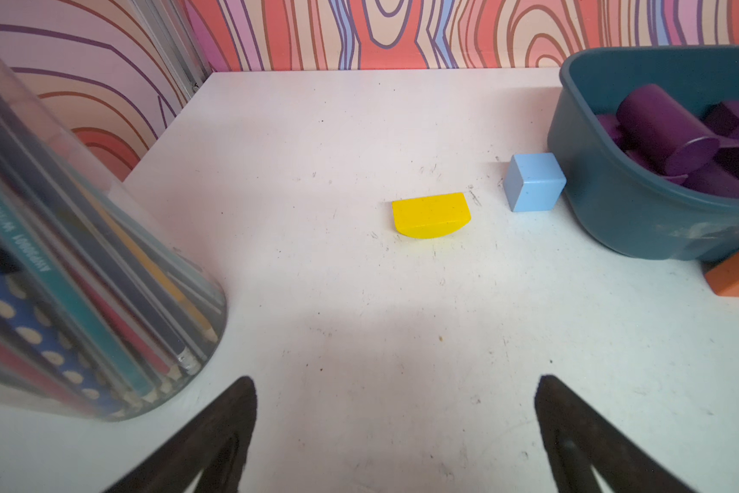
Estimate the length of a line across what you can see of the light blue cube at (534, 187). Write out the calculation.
Real size ~ 3.8 cm
Edge pixels: (533, 154), (536, 210)
Apparent size = sqrt((536 - 533)**2 + (210 - 154)**2) = 56 px
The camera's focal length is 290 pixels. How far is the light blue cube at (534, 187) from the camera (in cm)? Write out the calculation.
Distance = focal length * real size / apparent size = 290 * 3.8 / 56 = 19.7 cm
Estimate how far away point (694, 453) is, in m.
0.133
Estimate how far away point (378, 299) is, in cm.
18.2
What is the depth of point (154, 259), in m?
0.136
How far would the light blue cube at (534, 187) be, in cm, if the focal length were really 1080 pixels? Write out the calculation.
Distance = focal length * real size / apparent size = 1080 * 3.8 / 56 = 73.3 cm
